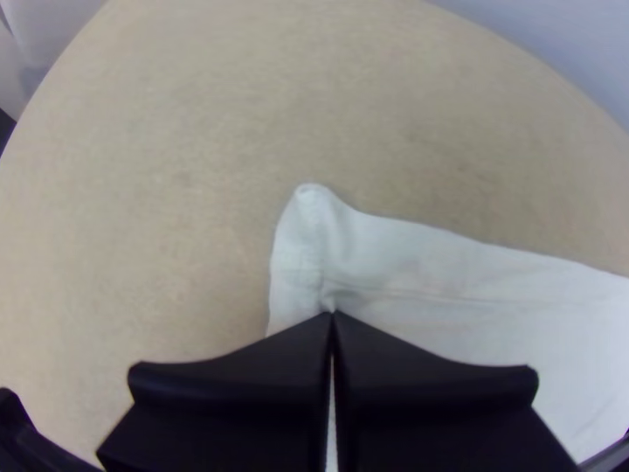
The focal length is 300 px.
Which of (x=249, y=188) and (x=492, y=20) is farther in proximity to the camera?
(x=492, y=20)

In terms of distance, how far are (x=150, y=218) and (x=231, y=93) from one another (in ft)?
0.231

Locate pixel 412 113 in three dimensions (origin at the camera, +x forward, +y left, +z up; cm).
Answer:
(13.4, -4.8, 6.1)

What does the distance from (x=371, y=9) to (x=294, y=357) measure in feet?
0.641

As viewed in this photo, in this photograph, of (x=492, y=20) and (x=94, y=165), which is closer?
(x=94, y=165)

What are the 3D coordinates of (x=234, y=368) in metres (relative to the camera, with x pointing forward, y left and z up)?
(0.048, 0.014, -0.023)

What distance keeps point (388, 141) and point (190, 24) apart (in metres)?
0.143

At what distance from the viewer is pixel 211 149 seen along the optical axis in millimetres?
126

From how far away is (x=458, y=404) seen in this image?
0.035m

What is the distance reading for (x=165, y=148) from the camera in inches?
4.95

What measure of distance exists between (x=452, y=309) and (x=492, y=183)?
0.066 meters

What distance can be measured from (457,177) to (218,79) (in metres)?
0.128

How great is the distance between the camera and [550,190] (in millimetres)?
132

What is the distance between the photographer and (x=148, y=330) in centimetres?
11.1

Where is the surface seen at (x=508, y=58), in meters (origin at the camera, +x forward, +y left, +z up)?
(0.150, -0.133, 0.125)

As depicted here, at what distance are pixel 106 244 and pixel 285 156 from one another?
93 millimetres

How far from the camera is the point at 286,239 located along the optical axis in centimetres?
12.0

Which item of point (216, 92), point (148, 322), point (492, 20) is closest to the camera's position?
point (148, 322)

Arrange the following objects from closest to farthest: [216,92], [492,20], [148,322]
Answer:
1. [148,322]
2. [216,92]
3. [492,20]

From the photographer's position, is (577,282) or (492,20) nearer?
(577,282)

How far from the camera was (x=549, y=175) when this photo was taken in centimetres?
13.4

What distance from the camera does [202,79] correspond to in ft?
0.437

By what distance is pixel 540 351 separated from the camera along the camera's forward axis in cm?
11.5
